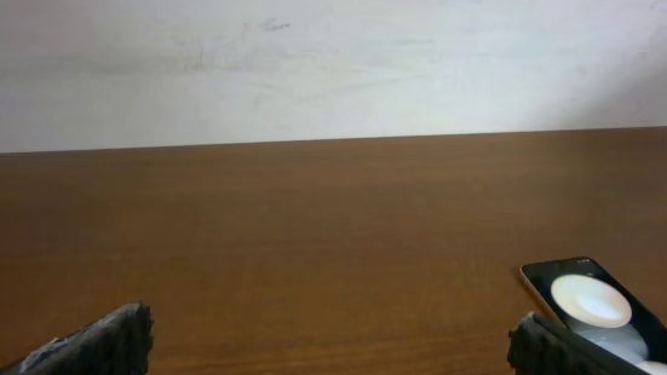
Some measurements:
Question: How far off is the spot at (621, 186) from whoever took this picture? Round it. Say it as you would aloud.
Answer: forty-seven centimetres

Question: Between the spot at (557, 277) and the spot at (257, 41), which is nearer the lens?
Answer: the spot at (557, 277)

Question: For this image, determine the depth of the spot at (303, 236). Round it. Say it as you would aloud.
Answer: forty-one centimetres

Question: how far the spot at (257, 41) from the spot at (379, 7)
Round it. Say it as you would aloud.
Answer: seventeen centimetres

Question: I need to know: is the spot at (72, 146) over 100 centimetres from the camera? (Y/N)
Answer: N

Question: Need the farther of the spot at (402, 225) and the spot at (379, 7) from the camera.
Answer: the spot at (379, 7)

